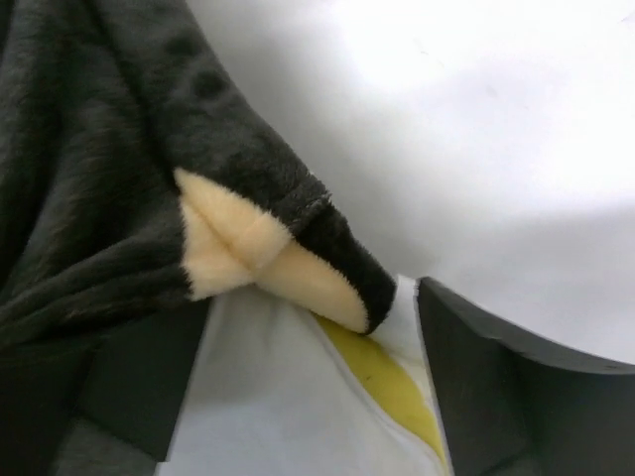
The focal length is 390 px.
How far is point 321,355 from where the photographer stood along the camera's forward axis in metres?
0.186

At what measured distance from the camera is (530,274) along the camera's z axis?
23.3cm

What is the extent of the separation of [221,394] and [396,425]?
0.083 meters

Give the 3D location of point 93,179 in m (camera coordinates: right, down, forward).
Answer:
(-0.076, -0.019, 0.126)

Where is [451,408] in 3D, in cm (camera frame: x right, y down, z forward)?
(3.5, 4.8, 10.9)

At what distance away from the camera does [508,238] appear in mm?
237

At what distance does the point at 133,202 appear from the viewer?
0.422ft

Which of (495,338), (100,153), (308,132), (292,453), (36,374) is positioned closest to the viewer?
(36,374)

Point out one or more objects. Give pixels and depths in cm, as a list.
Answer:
- pillowcase hem (247, 248): 12.3 cm

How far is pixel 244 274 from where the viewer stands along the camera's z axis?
0.411 feet

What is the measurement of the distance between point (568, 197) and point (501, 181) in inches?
1.53

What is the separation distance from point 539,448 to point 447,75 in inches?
9.34

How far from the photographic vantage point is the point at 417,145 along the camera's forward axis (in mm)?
251

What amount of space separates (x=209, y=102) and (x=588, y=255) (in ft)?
0.732

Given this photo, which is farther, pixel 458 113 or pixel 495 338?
pixel 458 113

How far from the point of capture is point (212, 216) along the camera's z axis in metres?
0.123

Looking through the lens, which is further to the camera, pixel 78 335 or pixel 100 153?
pixel 100 153

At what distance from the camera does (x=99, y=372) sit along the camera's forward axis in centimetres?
7.9
